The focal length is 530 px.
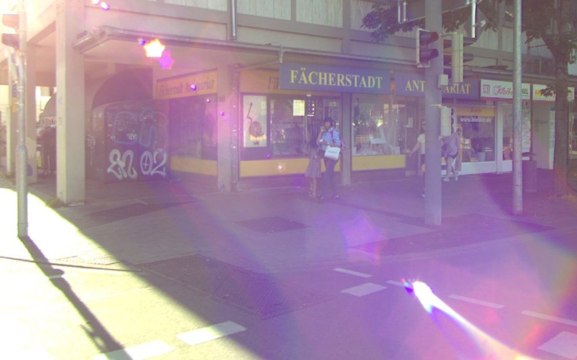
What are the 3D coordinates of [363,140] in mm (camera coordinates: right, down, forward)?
(2223, -1154, 15988)

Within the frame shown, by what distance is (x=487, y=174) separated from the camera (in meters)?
17.0

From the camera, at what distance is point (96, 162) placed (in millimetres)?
14299

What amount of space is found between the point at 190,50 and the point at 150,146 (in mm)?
4956

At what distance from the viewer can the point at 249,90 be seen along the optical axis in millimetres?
12354

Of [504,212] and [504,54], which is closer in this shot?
[504,212]

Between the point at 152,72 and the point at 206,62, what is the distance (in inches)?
159

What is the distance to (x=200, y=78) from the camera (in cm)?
1320

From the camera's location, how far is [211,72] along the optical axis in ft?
41.6

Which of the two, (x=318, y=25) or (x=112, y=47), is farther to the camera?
(x=318, y=25)

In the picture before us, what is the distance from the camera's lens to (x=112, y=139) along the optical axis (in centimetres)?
1373

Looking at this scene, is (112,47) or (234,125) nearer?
(112,47)

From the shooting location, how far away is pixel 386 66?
12.8 metres

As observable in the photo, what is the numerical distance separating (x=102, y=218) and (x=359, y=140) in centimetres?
937

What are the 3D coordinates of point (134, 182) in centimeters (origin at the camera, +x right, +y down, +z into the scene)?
(-393, 8, 1326)

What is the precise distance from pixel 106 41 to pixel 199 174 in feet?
16.6

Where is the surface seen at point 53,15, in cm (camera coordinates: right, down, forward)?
(-496, -333, 1062)

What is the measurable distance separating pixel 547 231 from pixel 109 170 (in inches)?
401

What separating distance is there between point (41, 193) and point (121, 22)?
13.4 ft

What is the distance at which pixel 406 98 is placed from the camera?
618 inches

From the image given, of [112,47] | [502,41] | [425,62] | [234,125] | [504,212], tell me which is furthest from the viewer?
[502,41]

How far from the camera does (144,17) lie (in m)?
10.8

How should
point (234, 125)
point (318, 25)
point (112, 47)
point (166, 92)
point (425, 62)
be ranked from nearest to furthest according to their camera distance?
point (425, 62)
point (112, 47)
point (234, 125)
point (318, 25)
point (166, 92)
